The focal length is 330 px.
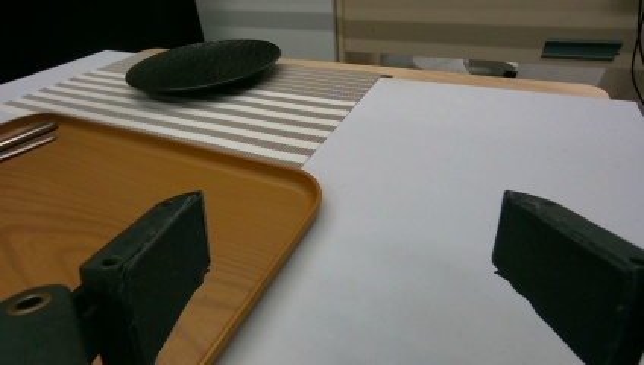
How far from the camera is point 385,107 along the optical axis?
0.349 metres

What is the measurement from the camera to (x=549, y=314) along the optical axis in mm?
79

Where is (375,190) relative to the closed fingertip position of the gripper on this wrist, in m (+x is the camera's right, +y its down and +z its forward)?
(0.031, 0.000, 0.130)

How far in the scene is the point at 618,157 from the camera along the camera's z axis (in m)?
0.254

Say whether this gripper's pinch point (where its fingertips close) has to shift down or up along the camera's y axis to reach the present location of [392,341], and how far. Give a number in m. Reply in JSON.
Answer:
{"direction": "down", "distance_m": 0.068}

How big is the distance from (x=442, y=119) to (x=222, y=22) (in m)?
1.592

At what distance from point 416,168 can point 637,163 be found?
163 millimetres

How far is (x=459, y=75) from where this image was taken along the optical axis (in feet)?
1.475

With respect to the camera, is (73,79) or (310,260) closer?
(310,260)

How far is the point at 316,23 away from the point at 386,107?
1260mm

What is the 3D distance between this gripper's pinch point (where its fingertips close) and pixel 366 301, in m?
0.083

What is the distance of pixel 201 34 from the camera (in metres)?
1.523

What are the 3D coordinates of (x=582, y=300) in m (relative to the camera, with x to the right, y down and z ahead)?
(0.055, 0.025, 0.069)

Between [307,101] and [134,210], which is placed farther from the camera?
[307,101]

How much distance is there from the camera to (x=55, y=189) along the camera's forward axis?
26.5cm

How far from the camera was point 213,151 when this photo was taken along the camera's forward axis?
0.913 ft

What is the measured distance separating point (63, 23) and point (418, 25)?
4.052ft

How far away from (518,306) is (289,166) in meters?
0.168

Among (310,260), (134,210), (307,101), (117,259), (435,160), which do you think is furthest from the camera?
(307,101)

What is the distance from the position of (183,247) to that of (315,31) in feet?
5.089

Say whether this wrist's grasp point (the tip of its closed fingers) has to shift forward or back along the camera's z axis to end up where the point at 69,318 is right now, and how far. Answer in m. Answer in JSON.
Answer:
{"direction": "back", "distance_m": 0.059}

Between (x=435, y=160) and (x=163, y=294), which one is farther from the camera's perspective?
(x=435, y=160)

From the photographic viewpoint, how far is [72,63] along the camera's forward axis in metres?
0.579

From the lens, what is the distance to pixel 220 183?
0.257 meters

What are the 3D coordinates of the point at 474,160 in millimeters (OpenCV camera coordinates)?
(123, -17, 263)

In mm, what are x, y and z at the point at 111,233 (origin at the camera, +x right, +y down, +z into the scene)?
(-140, 34, 219)

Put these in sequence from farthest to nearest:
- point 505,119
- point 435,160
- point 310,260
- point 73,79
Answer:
point 73,79
point 505,119
point 435,160
point 310,260
